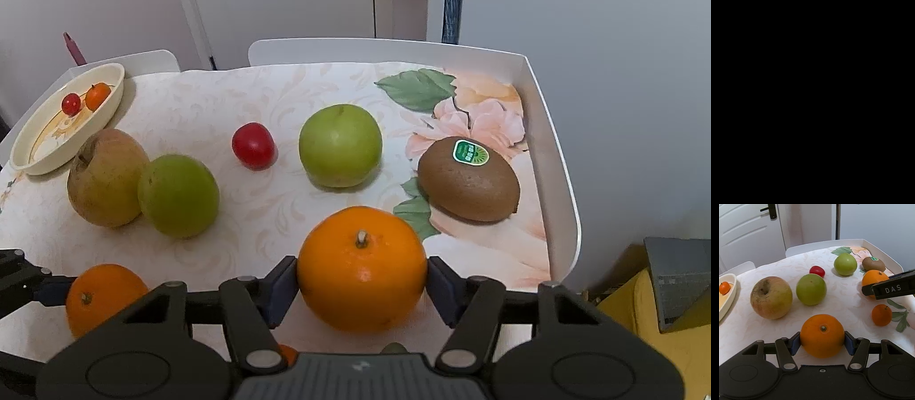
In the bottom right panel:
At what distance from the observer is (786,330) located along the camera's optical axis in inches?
6.82

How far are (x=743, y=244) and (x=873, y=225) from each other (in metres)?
1.15

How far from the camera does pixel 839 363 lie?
136 mm

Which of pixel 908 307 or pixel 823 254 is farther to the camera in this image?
pixel 823 254

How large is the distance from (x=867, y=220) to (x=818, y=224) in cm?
24.4

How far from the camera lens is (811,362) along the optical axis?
140 mm

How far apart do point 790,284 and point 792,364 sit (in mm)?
207

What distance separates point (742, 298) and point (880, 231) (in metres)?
0.60

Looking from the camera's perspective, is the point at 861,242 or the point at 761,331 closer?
the point at 761,331

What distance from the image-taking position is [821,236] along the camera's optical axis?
0.47m

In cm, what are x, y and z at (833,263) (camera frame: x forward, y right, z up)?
(29.2, 4.3, 10.6)

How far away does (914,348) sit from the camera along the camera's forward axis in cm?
12.9

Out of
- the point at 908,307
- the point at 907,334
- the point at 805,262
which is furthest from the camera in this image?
the point at 805,262

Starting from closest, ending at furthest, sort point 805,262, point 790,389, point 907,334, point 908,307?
point 790,389 < point 907,334 < point 908,307 < point 805,262

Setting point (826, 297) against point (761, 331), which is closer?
point (761, 331)

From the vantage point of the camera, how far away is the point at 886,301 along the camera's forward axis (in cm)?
19.8

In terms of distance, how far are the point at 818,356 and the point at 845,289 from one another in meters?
0.15

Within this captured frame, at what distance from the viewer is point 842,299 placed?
0.681 ft

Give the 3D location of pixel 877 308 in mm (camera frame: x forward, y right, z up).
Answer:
(162, 96, -9)

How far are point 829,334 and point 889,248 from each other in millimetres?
631

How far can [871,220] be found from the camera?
34.0 cm

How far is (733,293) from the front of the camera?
0.21 meters

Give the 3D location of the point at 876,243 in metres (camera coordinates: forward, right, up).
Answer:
(0.445, 0.286, 0.292)
